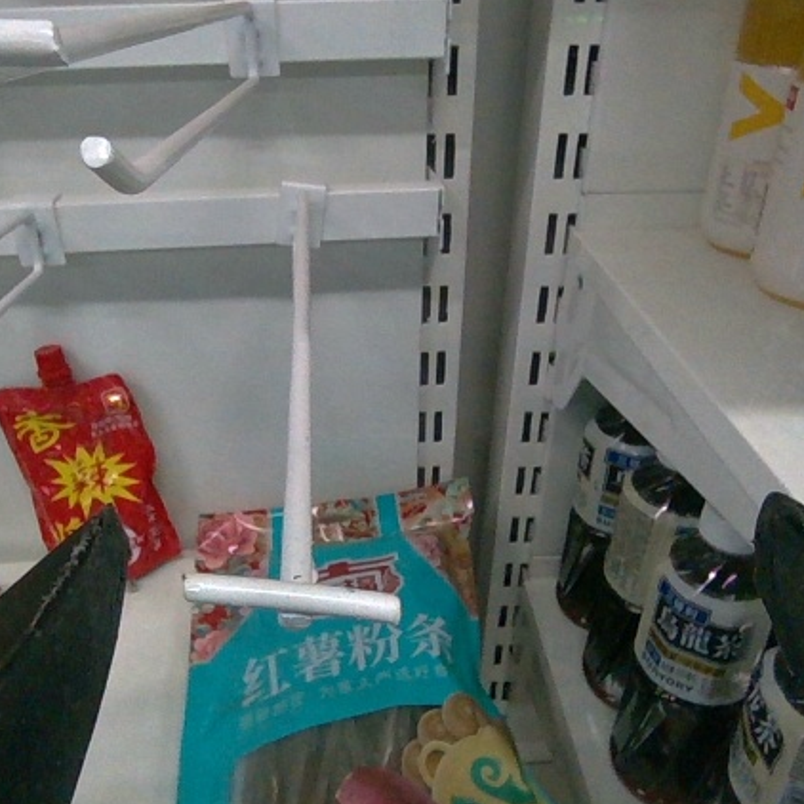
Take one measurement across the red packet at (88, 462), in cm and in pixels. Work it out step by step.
True size: about 8.4 cm
Opposite edges: (30, 485), (150, 439)
Size in the image = sqrt((150 - 30)^2 + (485 - 439)^2) = 129 px
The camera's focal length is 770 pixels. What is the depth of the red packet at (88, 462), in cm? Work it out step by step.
Distance from the camera = focal length * true size / size in the image = 770 * 8.4 / 129 = 50.1 cm
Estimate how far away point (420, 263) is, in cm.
49.2
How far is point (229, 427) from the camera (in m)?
0.529
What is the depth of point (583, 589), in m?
0.562
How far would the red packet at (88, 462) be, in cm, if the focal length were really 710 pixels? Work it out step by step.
Distance from the camera = focal length * true size / size in the image = 710 * 8.4 / 129 = 46.2 cm
